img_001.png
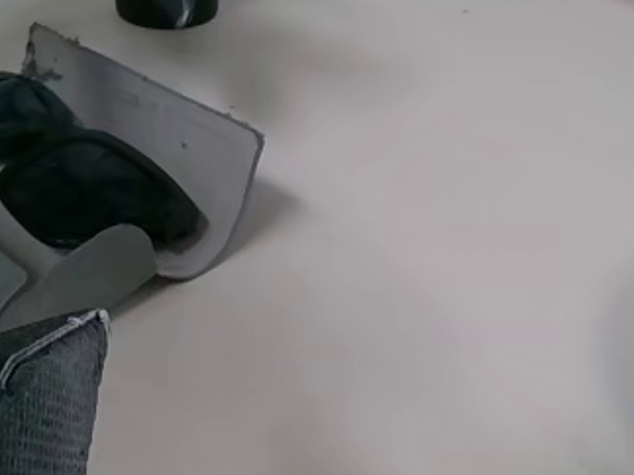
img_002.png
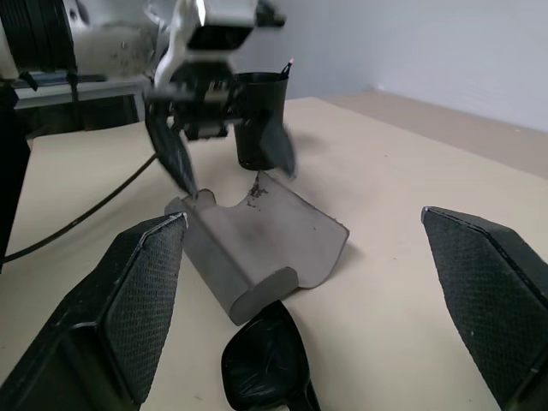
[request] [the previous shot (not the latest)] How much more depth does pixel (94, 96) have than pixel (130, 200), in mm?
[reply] Just about 44 mm.
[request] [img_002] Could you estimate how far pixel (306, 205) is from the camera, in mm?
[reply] It's 314 mm away.
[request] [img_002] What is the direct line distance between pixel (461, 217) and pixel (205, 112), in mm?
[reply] Approximately 214 mm.
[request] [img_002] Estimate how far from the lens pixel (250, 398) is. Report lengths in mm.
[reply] I'd estimate 173 mm.
